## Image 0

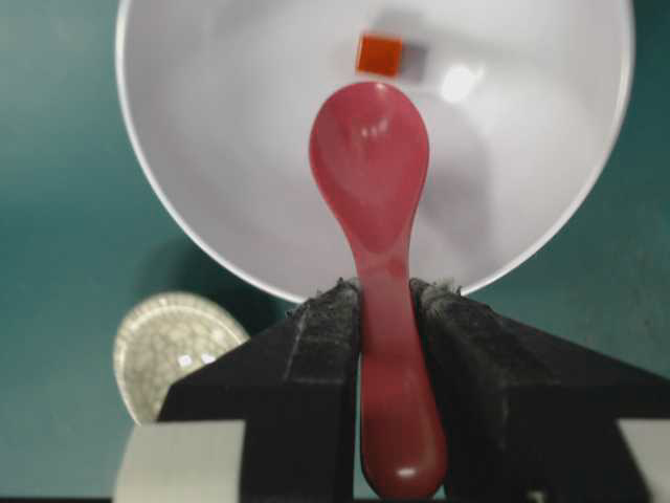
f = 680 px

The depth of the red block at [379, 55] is 25.1 centimeters.
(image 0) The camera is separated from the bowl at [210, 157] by 24.5 centimeters.
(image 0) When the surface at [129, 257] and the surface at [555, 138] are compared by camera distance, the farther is the surface at [129, 257].
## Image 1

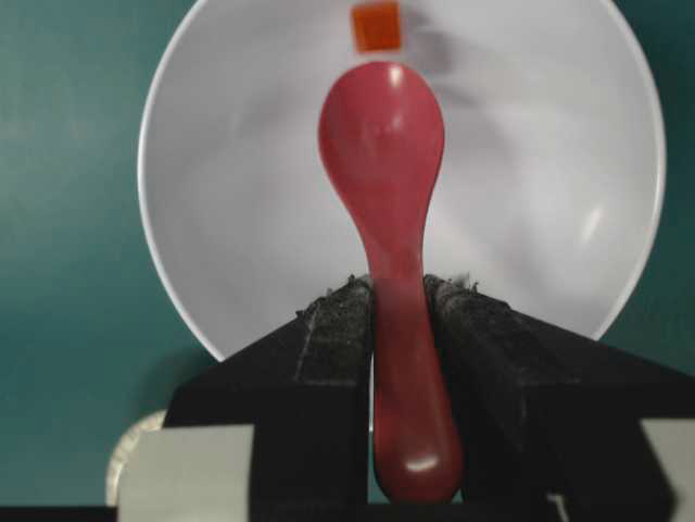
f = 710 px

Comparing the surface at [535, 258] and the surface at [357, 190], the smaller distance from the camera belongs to the surface at [357, 190].
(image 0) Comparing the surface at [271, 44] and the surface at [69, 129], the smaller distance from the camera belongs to the surface at [271, 44].
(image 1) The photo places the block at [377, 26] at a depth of 24.4 centimeters.
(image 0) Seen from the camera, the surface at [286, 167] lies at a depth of 26.4 centimeters.
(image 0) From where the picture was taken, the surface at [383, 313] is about 14.2 centimeters away.
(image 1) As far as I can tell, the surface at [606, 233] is 21.6 centimeters from the camera.
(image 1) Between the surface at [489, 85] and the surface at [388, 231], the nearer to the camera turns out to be the surface at [388, 231].
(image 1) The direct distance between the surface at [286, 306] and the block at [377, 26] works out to 10.3 centimeters.
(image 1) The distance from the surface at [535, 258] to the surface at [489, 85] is 6.6 centimeters.
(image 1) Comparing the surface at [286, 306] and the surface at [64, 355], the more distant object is the surface at [64, 355].
